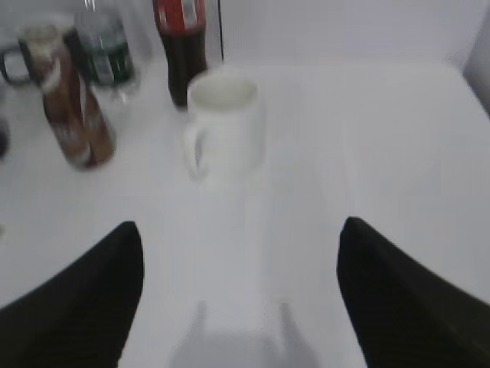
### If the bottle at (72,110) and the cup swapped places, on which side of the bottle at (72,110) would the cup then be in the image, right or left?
left

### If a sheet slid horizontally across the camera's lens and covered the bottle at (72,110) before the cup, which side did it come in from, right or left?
left

